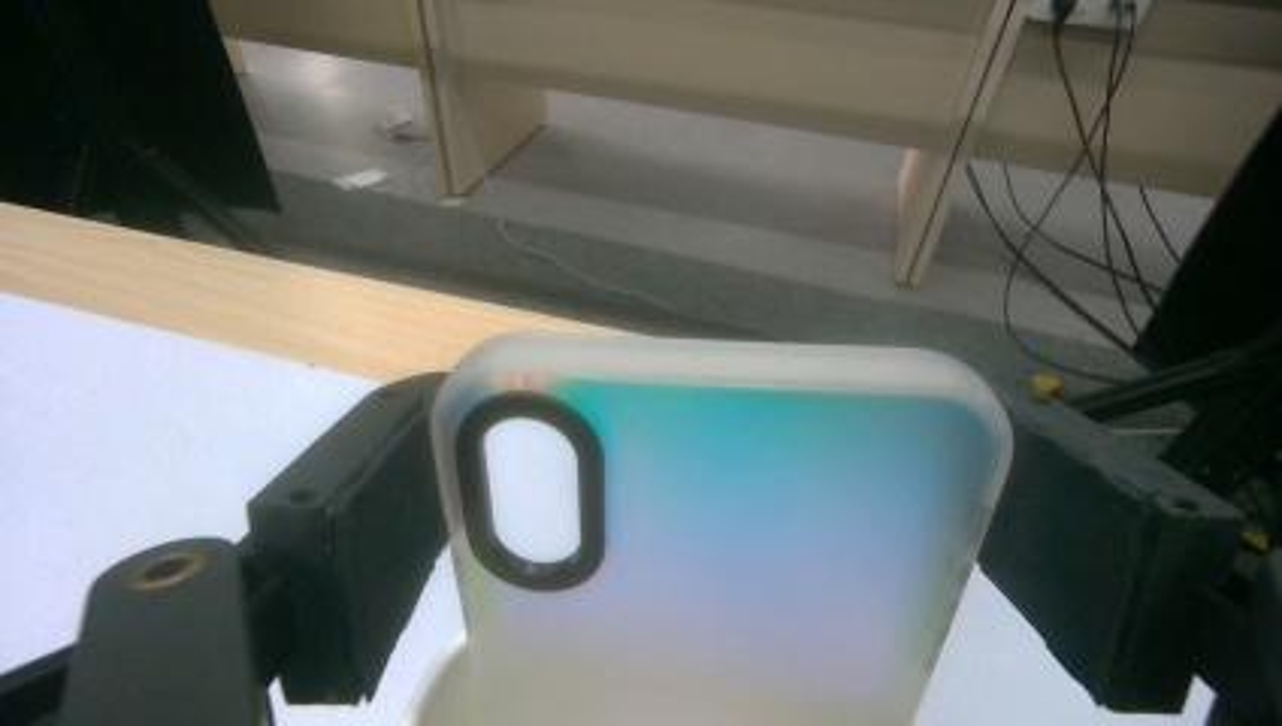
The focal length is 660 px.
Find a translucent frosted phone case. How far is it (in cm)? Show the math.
Pixel: (790, 470)
Opposite edges: (452, 530), (984, 530)
Size in the image = 984 − 452 = 532 px
Real size ≈ 6.7 cm
Depth = focal length × real size ÷ size in the image = 660 × 6.7 ÷ 532 = 8.3 cm
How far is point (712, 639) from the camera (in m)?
0.091
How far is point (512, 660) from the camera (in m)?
0.094
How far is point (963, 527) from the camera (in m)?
0.081
